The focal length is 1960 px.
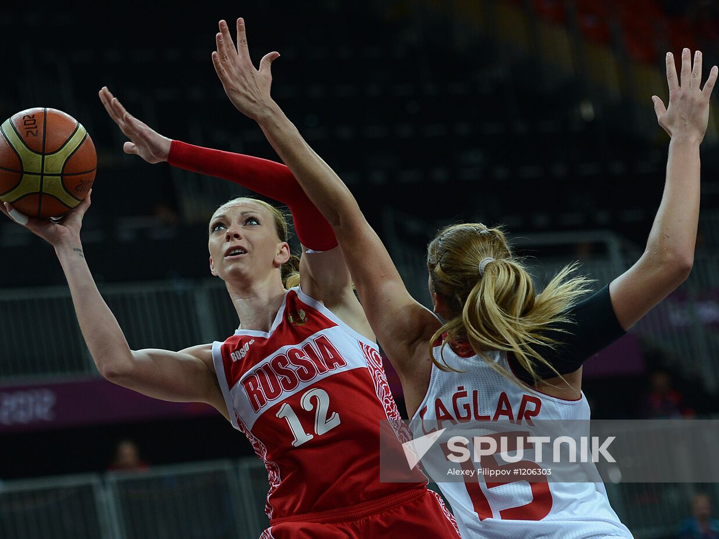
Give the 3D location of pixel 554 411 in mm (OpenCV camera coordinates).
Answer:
(537, 393, 5413)

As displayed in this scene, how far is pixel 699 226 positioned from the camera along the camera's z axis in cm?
2715

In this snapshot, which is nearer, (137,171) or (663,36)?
(137,171)

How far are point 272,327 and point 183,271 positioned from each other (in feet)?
47.5

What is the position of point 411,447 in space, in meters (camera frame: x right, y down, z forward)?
(0.18, 0.63, 6.97)

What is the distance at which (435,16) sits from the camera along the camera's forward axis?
34162 mm

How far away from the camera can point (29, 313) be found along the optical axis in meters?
20.4

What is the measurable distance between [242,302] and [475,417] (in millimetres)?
2847

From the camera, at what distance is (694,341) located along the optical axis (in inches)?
944

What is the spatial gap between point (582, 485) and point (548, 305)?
1.72 ft

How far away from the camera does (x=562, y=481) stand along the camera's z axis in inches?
216

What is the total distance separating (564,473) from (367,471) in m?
2.00

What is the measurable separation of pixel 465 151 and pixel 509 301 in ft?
75.7

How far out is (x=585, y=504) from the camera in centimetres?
545

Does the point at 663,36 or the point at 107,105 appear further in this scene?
the point at 663,36

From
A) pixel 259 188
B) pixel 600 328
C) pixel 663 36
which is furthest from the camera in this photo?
pixel 663 36

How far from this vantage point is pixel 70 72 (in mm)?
26327

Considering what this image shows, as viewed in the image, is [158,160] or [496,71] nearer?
[158,160]

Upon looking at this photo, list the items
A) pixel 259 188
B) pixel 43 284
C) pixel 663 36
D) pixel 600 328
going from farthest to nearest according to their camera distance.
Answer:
pixel 663 36 > pixel 43 284 > pixel 259 188 > pixel 600 328

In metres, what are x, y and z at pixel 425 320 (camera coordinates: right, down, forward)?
(0.20, 0.15, 5.87)

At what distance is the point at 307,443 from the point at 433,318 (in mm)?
1663

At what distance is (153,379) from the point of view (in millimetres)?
7415

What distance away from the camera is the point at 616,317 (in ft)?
16.6
